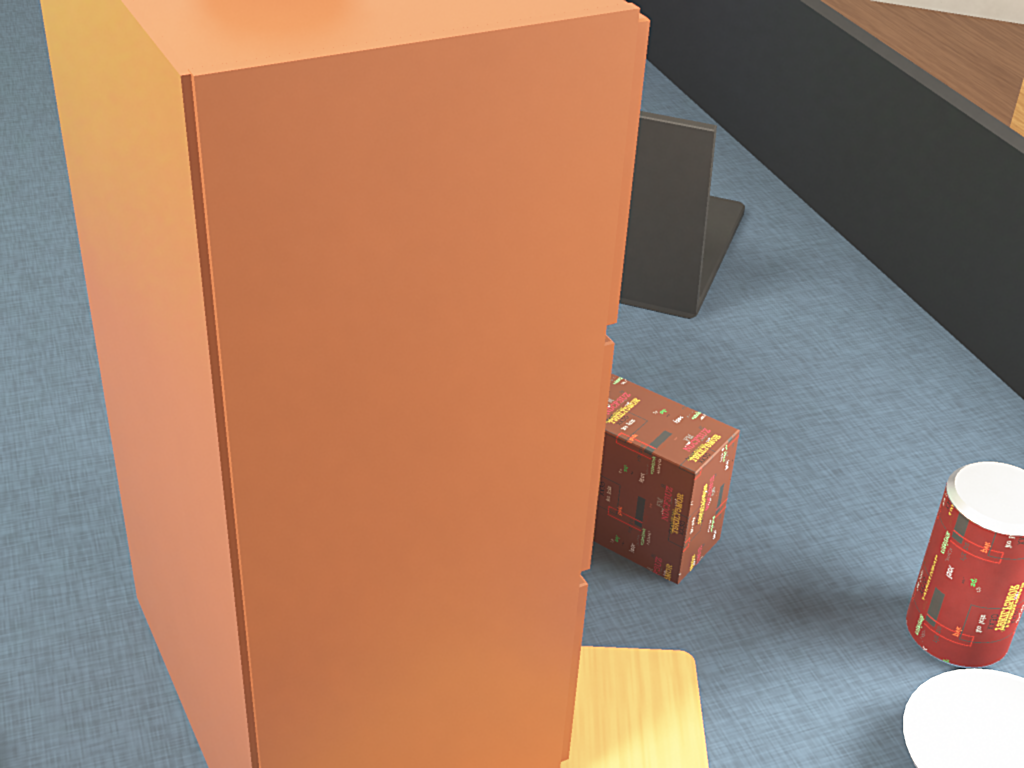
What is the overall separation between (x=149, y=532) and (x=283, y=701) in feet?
0.578

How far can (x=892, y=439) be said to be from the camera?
105.1cm

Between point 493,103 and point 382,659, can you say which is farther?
point 382,659

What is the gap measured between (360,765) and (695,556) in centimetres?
32.6

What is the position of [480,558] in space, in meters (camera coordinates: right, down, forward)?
(-0.015, 0.081, 0.627)

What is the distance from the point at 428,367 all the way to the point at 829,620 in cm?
44.9

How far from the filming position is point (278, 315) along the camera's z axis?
1.635 feet

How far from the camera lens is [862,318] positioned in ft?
3.911

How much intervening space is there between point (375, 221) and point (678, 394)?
2.040 ft

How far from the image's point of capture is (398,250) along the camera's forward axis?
50.8cm

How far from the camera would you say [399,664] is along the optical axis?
0.641m

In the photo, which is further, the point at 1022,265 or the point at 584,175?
the point at 1022,265

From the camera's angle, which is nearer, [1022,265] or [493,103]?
[493,103]

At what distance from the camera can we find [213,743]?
2.386 ft

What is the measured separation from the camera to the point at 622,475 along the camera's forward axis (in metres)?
0.891

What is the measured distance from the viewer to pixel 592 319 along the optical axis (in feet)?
1.893

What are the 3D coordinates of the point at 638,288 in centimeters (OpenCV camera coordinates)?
(11.0, -8.3, 117.1)
